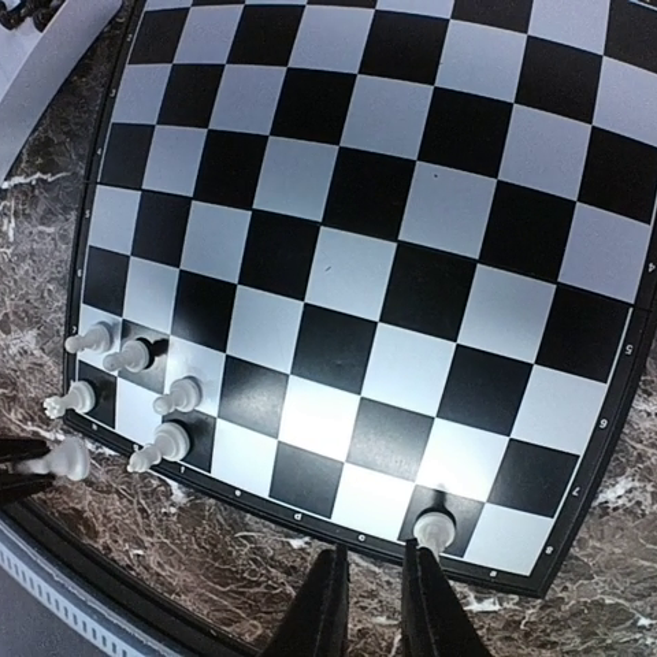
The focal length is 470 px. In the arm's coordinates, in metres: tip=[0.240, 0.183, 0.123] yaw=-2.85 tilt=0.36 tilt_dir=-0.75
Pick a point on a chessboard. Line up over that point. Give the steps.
Chessboard: at (381, 219)
Going straight down, the gripper lands at: (421, 425)
Error right in the picture ≈ -0.015 m
Error up in the picture ≈ 0.082 m
Picture right, in the arm's axes = (cos(yaw), sin(yaw)) = (cos(-2.85), sin(-2.85)) = (-0.958, -0.287)
Picture up, in the arm's axes = (-sin(yaw), cos(yaw)) = (0.287, -0.958)
Move = error right × picture right + error up × picture up = -0.015 × (-0.958, -0.287) + 0.082 × (0.287, -0.958) = (0.038, -0.074) m
Goal = tip + move = (0.240, 0.183) + (0.038, -0.074) = (0.278, 0.109) m
Distance to move = √(0.038² + (-0.074)²) = 0.083 m
Lined up before the move (within 0.02 m)? 0.083 ≥ 0.02, so no
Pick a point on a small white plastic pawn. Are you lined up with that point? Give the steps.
Small white plastic pawn: at (171, 445)
Going straight down, the gripper lands at: (421, 425)
Error right in the picture ≈ -0.116 m
Error up in the picture ≈ -0.016 m
Picture right, in the arm's axes = (cos(yaw), sin(yaw)) = (cos(-2.85), sin(-2.85)) = (-0.958, -0.287)
Picture up, in the arm's axes = (-sin(yaw), cos(yaw)) = (0.287, -0.958)
Move = error right × picture right + error up × picture up = -0.116 × (-0.958, -0.287) + (-0.016) × (0.287, -0.958) = (0.107, 0.049) m
Goal = tip + move = (0.240, 0.183) + (0.107, 0.049) = (0.347, 0.232) m
Distance to move = √(0.107² + 0.049²) = 0.118 m
Lined up (within 0.02 m)? 0.118 ≥ 0.02, so no
